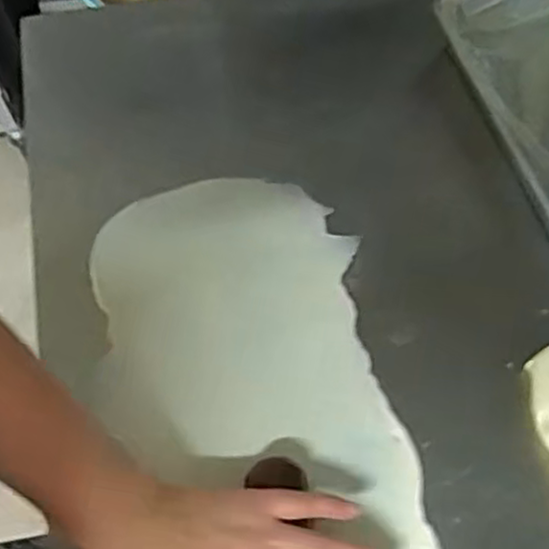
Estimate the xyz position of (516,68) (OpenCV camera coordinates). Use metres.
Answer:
(0.207, -0.175, 0.639)

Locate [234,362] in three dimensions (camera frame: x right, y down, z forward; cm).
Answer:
(-2.9, 6.5, 54.6)

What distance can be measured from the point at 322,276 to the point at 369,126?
243mm

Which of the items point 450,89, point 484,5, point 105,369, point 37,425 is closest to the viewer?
point 37,425

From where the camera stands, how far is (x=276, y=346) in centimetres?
55.0

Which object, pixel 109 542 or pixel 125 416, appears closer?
pixel 109 542

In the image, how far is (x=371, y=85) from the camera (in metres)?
0.818

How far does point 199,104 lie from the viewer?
76.7cm

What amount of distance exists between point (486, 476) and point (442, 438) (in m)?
0.039

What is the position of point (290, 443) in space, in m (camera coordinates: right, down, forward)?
(0.011, 0.117, 0.505)

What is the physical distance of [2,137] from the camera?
5.683ft

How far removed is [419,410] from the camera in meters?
0.513

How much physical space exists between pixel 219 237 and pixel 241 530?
25.9 centimetres

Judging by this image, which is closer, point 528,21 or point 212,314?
point 212,314

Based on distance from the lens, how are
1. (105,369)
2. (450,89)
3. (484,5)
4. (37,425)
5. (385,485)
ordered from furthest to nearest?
(450,89)
(484,5)
(105,369)
(385,485)
(37,425)

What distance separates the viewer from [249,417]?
519mm

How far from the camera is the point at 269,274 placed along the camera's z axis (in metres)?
0.584

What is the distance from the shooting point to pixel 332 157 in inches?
29.56

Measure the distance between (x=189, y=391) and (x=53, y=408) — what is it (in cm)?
15.2

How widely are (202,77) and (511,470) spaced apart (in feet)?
1.613

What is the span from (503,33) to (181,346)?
418 mm

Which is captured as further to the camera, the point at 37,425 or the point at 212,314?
the point at 212,314

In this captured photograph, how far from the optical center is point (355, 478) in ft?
1.600
